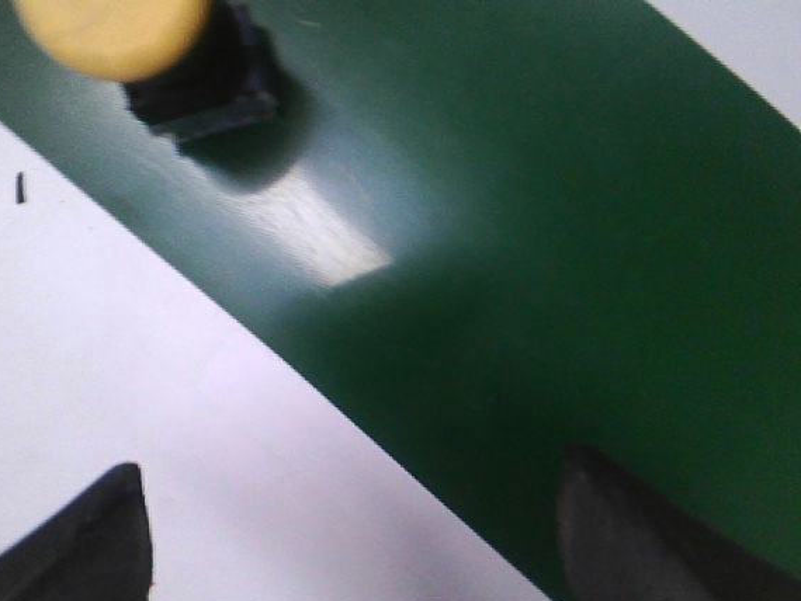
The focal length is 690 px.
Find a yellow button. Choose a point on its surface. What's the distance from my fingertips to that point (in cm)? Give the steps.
Where the fingertips would meet: at (364, 510), depth ≈ 11.7 cm
Yellow button: at (121, 41), depth ≈ 12.7 cm
Ahead = object depth - fingertip depth = 12.7 - 11.7 = 1.0 cm
Right of the fingertips ≈ -4.4 cm
Down from the fingertips ≈ -8.3 cm
Straight-line distance = √(ahead² + right² + down²) = √(1.0² + (-4.4)² + (-8.3)²) = 9.4 cm
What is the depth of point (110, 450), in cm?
28.5
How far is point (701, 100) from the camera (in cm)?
19.9
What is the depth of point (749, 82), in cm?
26.3
